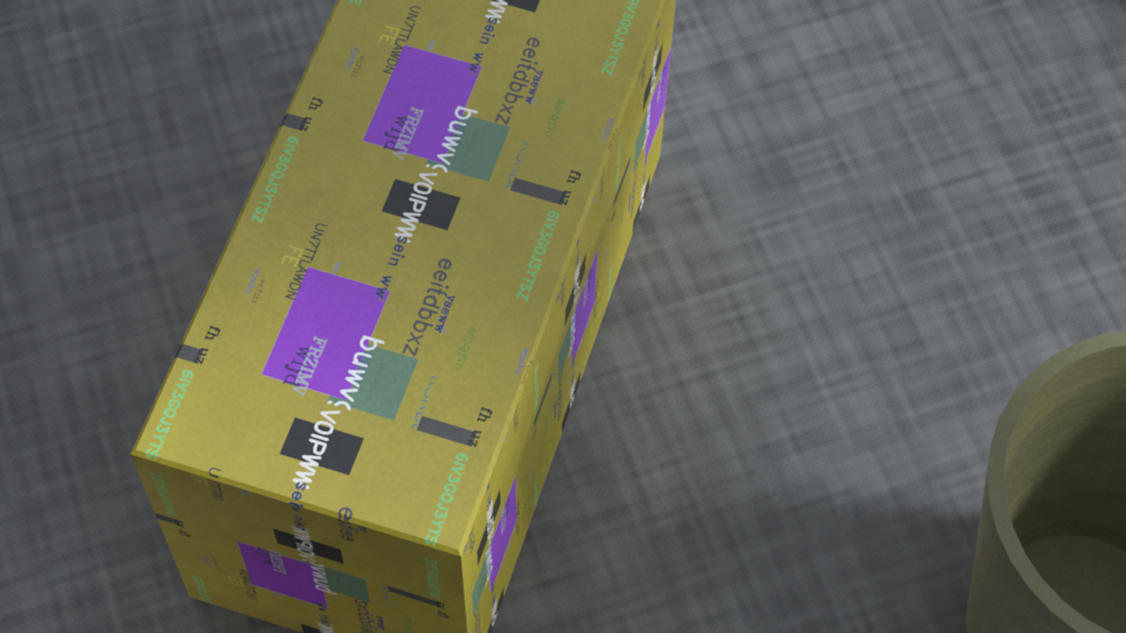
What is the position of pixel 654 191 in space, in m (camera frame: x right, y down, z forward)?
(0.021, -0.029, 0.492)

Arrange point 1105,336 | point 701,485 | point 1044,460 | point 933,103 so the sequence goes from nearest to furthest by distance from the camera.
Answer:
1. point 1105,336
2. point 1044,460
3. point 701,485
4. point 933,103

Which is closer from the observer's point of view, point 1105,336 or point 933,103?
point 1105,336

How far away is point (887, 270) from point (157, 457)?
18.4cm

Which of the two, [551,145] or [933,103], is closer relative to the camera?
[551,145]

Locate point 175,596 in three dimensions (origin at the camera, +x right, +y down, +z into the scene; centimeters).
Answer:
(-8.1, 5.9, 44.5)

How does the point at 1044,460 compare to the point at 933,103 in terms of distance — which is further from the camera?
the point at 933,103

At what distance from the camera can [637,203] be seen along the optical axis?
0.478 metres

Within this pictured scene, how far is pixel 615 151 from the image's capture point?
416mm

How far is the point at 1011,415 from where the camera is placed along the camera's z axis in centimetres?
38.4

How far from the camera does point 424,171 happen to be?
1.329 feet

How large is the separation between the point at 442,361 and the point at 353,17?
0.079 m

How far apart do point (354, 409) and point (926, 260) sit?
0.161 m

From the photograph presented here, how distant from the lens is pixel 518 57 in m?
0.417

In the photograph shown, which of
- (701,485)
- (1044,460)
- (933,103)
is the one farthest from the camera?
(933,103)

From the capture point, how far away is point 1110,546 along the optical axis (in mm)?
449

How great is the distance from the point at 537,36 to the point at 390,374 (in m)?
0.079

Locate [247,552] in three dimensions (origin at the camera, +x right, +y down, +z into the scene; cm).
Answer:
(-6.0, 4.5, 40.6)

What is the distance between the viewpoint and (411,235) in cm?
39.9

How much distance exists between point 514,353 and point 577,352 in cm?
6.3

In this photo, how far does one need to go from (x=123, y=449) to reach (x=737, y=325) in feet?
0.453

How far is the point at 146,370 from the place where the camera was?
469 millimetres

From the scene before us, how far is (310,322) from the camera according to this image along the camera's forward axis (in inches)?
15.35
